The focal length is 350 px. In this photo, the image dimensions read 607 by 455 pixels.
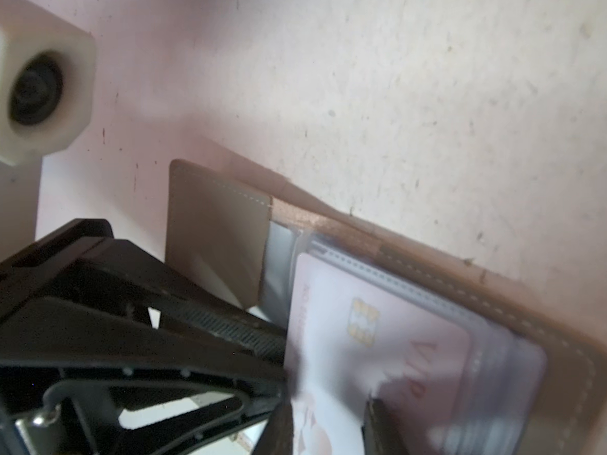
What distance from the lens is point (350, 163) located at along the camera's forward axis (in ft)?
0.337

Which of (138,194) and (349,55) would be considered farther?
(138,194)

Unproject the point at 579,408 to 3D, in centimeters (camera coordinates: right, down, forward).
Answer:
(6.0, 3.7, 7.0)

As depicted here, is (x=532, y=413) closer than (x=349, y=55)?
Yes

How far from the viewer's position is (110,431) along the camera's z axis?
12.0 centimetres

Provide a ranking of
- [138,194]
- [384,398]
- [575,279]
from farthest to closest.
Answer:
[138,194] > [384,398] > [575,279]

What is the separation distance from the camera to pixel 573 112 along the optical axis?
0.064 m

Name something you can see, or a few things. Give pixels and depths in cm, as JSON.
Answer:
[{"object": "credit card", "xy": [336, 311], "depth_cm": 9.8}]

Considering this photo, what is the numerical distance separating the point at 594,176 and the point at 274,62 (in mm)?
98

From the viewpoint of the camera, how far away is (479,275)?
0.082 metres

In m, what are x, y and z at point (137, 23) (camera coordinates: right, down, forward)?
(-0.088, -0.103, 0.192)

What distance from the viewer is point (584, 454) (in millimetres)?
71

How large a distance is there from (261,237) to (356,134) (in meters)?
0.048

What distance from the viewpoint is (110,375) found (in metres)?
0.101

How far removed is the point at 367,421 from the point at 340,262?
0.128 feet

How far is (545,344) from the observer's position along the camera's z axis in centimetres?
7.3

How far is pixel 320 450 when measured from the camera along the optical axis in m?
0.111

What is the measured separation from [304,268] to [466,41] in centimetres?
6.9
